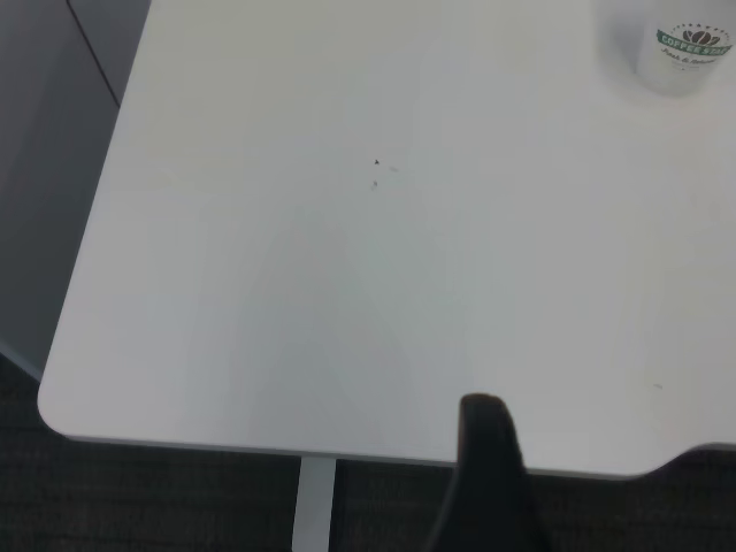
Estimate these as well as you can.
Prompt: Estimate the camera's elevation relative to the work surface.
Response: 45.8 cm

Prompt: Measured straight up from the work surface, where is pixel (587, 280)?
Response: 0.0 cm

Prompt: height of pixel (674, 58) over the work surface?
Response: 4.1 cm

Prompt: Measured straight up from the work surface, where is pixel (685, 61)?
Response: 4.2 cm

